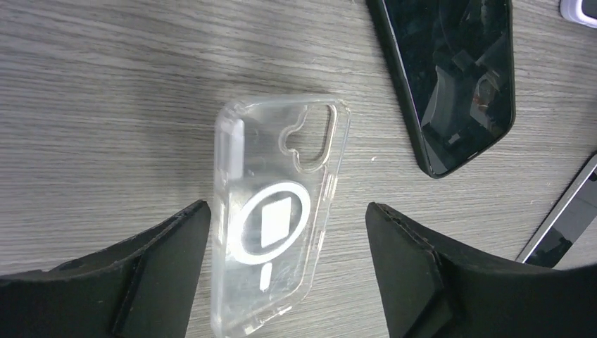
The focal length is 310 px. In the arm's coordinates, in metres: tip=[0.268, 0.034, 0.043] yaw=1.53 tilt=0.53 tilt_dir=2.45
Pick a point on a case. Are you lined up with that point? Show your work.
Case: pixel (274, 190)
Going straight down, the gripper lands at: (274, 179)
Error right in the image ≈ 0.000 m
Error up in the image ≈ -0.008 m
Image right, in the arm's axes = (cos(yaw), sin(yaw)) = (cos(1.53), sin(1.53)) = (0.041, 0.999)
Image up, in the arm's axes = (-sin(yaw), cos(yaw)) = (-0.999, 0.041)
Move = error right × image right + error up × image up = 0.000 × (0.041, 0.999) + (-0.008) × (-0.999, 0.041) = (0.008, 0.000) m
New position = tip + move = (0.268, 0.034) + (0.008, 0.000) = (0.276, 0.034) m
Length of the move = √(0.008² + 0.000²) = 0.008 m
Lined up (within 0.02 m)? 0.008 < 0.02, so yes
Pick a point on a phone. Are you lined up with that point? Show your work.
Phone: pixel (444, 36)
Going straight down, the gripper lands at: (274, 179)
Error right in the image ≈ 0.096 m
Error up in the image ≈ 0.075 m
Image right, in the arm's axes = (cos(yaw), sin(yaw)) = (cos(1.53), sin(1.53)) = (0.041, 0.999)
Image up, in the arm's axes = (-sin(yaw), cos(yaw)) = (-0.999, 0.041)
Move = error right × image right + error up × image up = 0.096 × (0.041, 0.999) + 0.075 × (-0.999, 0.041) = (-0.071, 0.099) m
New position = tip + move = (0.268, 0.034) + (-0.071, 0.099) = (0.197, 0.133) m
Length of the move = √((-0.071)² + 0.099²) = 0.122 m
Lined up (within 0.02 m)? 0.122 ≥ 0.02, so no
